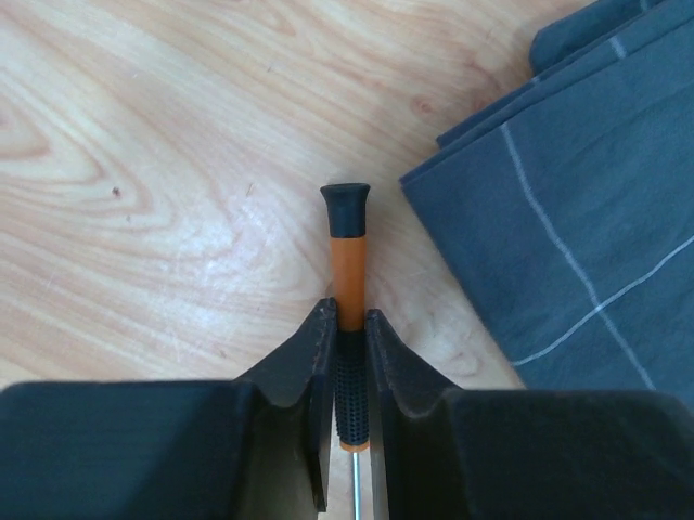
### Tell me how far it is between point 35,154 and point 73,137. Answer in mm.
Close to 14 millimeters.

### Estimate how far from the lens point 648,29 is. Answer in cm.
Maybe 11.7 centimeters.

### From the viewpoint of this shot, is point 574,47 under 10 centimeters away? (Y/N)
N

